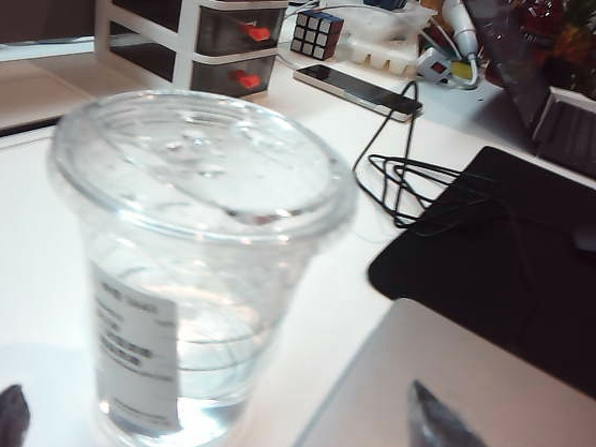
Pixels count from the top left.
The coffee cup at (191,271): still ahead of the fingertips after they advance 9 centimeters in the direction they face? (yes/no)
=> No.
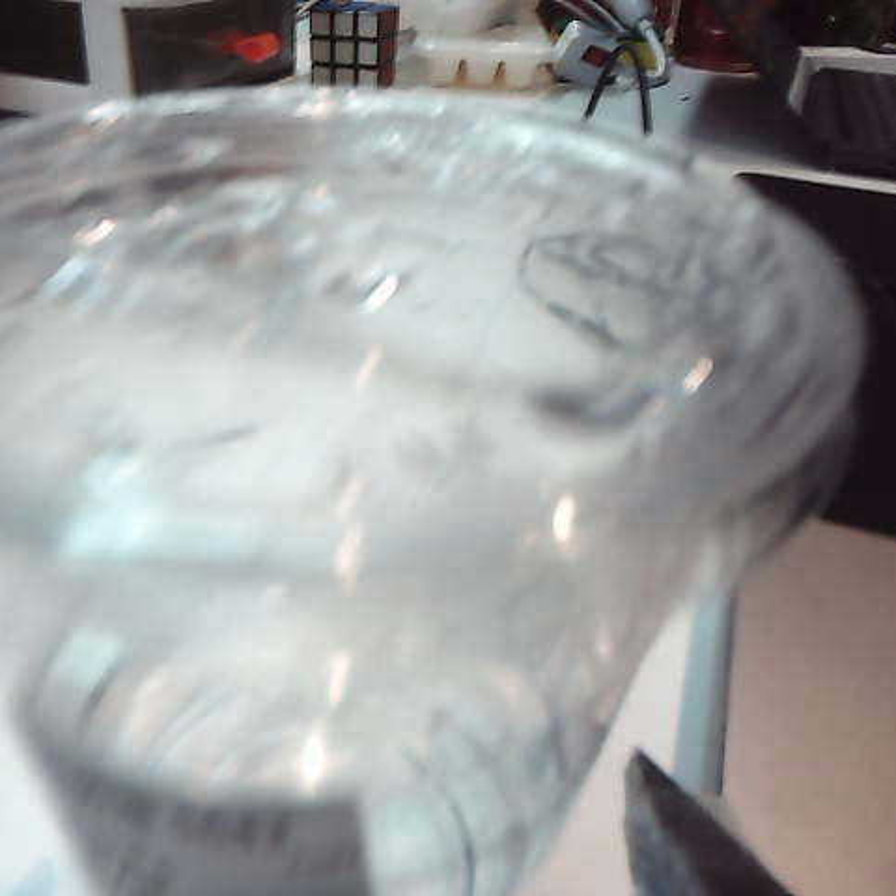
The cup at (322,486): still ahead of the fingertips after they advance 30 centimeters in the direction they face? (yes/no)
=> No.
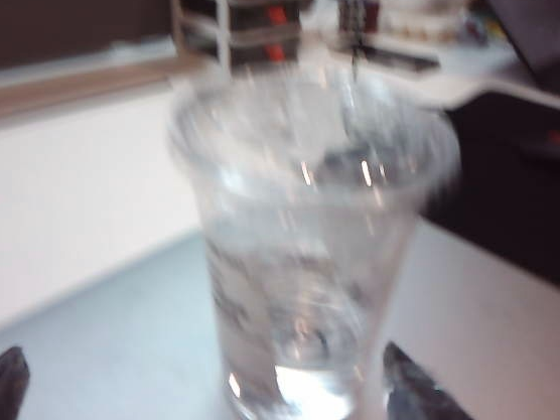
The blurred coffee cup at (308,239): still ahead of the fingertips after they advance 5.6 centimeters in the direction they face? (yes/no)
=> No.
